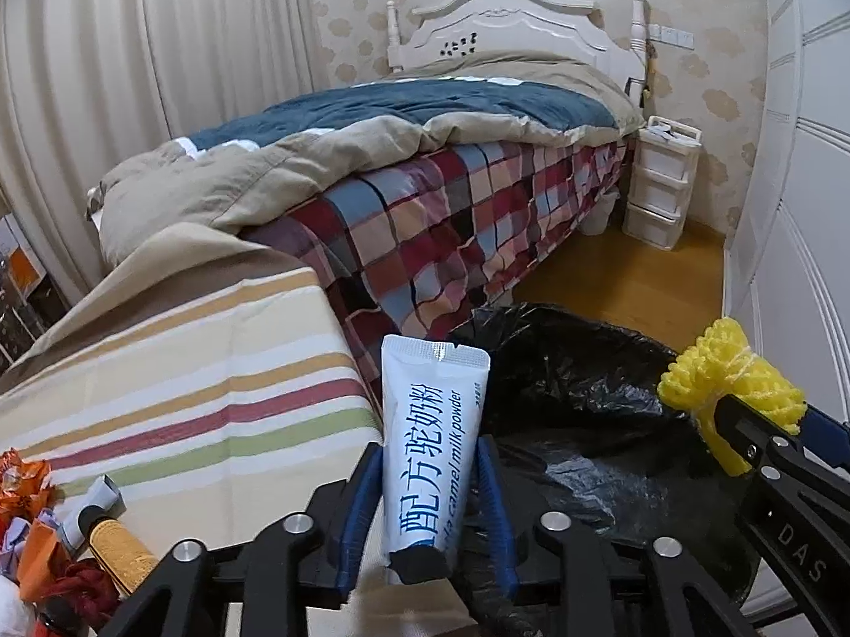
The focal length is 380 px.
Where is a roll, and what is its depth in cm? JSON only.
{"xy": [732, 385], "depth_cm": 11.9}
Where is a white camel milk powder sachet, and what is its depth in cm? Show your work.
Location: (432, 431)
Edge pixels: (383, 457), (471, 469)
Size in pixels = √((471 - 383)² + (469 - 457)²) = 89 px
Actual size ≈ 2.4 cm
Distance from the camera = focal length × actual size / size in pixels = 380 × 2.4 / 89 = 10.2 cm
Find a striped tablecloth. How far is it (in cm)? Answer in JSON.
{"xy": [209, 388], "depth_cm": 18.2}
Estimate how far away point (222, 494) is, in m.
0.138
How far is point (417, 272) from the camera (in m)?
0.563
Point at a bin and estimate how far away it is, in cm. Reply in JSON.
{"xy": [578, 388], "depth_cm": 30.4}
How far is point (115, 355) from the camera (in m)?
0.213
